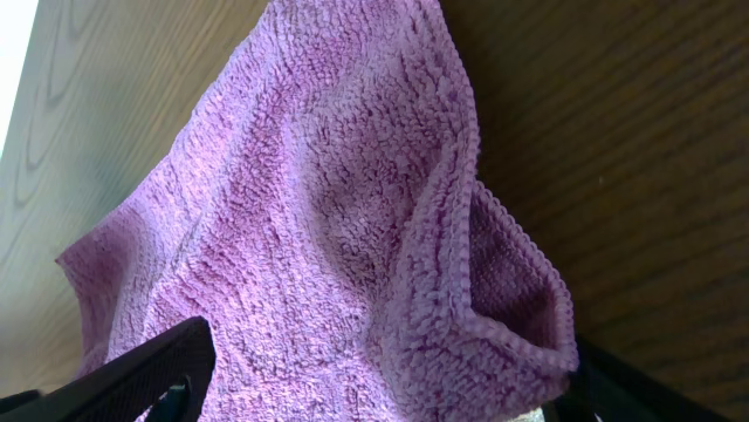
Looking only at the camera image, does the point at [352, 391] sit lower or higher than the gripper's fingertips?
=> lower
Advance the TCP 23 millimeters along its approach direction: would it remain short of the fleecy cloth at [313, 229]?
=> yes
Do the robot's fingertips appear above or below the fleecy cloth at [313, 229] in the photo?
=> below
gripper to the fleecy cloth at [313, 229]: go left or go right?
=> left
